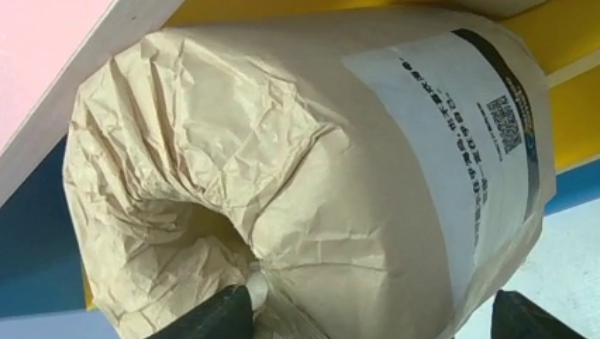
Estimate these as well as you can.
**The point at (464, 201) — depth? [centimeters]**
about 12.7 cm

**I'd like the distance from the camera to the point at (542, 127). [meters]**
about 0.167 m

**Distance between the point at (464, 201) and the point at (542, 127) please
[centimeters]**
about 5.6 cm

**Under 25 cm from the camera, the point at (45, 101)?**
yes

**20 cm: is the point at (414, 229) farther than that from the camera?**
no

